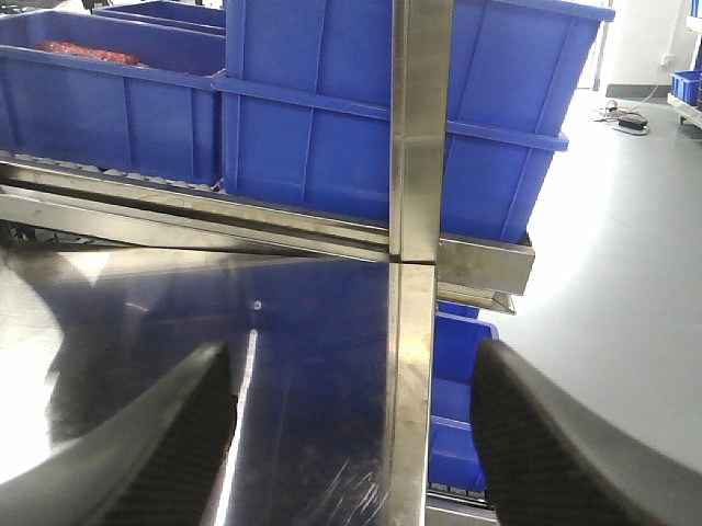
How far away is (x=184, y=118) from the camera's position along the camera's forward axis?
80.4 cm

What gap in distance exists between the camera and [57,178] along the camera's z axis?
78.6 centimetres

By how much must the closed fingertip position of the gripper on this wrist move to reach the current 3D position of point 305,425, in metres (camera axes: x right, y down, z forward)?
(-0.038, 0.121, 0.336)

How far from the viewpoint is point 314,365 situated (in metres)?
0.52

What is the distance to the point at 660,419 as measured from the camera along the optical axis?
152.8 centimetres

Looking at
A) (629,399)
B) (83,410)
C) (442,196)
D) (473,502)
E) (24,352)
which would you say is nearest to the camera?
(83,410)

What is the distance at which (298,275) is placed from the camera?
0.68 m

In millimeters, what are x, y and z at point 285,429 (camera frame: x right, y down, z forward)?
(-54, 153, 453)

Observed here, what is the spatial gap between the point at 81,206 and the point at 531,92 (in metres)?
0.62

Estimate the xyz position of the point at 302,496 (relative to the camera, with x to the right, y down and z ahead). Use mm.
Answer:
(-35, 182, 395)

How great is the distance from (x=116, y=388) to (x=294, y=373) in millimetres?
160

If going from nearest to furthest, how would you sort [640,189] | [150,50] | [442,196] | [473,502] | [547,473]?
[547,473] → [442,196] → [473,502] → [150,50] → [640,189]

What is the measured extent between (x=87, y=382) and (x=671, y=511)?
0.53 meters

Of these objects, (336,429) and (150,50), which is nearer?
(336,429)

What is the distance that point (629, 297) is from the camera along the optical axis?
203.1 cm

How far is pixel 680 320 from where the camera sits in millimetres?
1906

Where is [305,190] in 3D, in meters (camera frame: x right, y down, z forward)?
(-0.065, -0.081, 0.791)

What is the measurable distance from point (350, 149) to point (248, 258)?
7.99 inches

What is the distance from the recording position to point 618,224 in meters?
2.54

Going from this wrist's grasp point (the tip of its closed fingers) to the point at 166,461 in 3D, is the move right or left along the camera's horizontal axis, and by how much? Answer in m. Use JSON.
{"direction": "left", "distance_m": 0.028}

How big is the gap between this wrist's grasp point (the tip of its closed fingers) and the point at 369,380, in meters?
0.40

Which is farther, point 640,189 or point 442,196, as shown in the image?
point 640,189

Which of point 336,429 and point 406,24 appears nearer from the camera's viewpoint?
point 336,429

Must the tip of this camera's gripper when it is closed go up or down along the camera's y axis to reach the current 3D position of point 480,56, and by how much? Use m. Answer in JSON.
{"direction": "up", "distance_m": 0.261}

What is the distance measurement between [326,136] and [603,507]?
2.320ft

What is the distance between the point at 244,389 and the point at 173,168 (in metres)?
0.47

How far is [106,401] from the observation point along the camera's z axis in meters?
0.48
